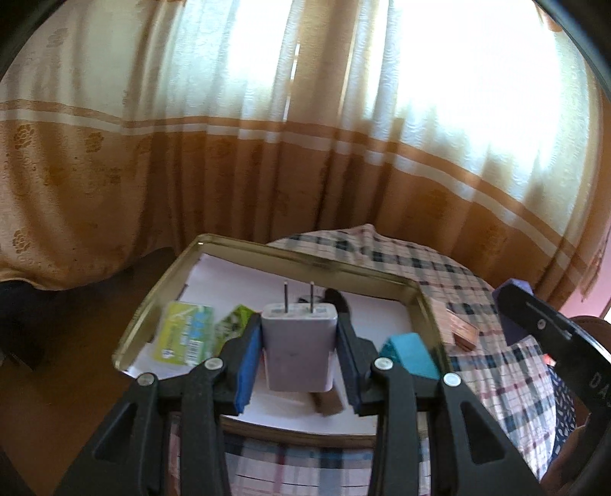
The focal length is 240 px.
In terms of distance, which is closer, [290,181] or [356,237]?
[356,237]

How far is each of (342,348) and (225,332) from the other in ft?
0.401

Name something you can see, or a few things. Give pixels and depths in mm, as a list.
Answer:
- white two-prong plastic wall charger (299, 350): 109 mm
- shallow gold-rimmed metal tray (306, 261): 282 mm

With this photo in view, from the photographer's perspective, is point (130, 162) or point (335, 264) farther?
point (130, 162)

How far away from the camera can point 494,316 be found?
0.994 feet

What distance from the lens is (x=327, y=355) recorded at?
4.30 inches

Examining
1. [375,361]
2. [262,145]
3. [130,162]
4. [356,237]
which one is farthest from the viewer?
[130,162]

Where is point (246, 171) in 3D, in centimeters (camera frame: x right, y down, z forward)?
(-16.8, -28.8, 69.6)

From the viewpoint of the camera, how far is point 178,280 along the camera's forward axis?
0.758 feet

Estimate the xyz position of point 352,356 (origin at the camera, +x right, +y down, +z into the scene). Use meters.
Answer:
(0.021, 0.038, 0.085)

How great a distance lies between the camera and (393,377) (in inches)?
2.71

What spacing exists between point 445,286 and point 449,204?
0.720ft

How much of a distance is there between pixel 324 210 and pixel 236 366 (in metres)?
0.600

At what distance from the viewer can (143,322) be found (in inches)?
6.50

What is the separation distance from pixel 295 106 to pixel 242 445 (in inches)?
26.56

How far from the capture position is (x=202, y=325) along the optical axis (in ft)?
0.610

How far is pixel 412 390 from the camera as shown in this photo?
0.062 metres

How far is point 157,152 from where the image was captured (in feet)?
2.709
